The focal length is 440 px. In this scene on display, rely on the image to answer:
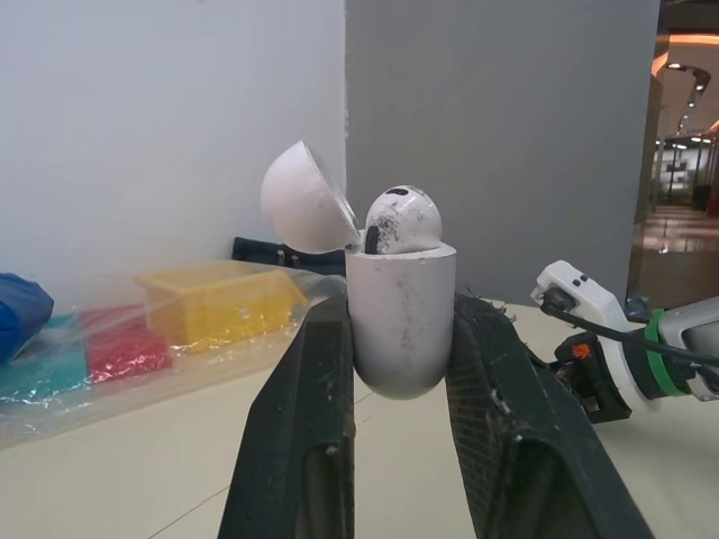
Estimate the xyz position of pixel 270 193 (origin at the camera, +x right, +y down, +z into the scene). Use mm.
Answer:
(-17, -14, 81)

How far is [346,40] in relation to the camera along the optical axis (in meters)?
0.877

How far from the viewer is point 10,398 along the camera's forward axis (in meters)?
0.350

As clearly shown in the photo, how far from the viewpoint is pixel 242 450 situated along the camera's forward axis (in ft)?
0.199

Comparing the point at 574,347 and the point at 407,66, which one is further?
the point at 407,66

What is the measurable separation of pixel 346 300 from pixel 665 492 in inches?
10.78

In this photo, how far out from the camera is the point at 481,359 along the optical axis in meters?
0.069

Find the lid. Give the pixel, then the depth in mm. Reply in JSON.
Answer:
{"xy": [305, 201], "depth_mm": 78}

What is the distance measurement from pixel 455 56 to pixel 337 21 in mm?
268

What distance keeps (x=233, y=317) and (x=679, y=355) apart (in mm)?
418

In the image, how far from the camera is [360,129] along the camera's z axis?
89.4cm

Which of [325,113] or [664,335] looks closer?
[664,335]

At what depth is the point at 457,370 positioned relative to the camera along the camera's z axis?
0.257 ft

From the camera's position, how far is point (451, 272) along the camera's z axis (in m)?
0.080

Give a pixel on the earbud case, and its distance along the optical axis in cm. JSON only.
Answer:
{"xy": [401, 320], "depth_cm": 7.7}

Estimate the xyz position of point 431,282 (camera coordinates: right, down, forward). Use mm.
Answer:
(13, 2, 77)

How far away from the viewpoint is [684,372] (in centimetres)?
26.6

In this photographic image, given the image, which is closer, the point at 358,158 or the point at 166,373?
the point at 166,373
